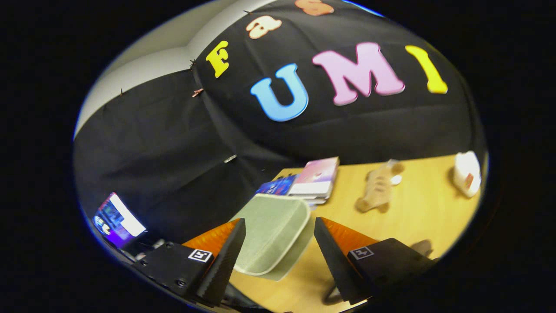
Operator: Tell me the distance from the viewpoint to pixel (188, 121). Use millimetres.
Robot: Roughly 972 millimetres from the viewpoint.
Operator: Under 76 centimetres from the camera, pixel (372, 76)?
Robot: yes
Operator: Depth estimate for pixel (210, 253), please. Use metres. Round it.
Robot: Estimated at 0.06 metres.
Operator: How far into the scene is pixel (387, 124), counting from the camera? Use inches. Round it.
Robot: I'd say 19 inches.
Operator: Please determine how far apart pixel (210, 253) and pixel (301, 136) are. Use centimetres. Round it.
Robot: They're about 79 centimetres apart.
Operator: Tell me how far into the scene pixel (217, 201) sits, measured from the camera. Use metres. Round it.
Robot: I'd say 0.99 metres.
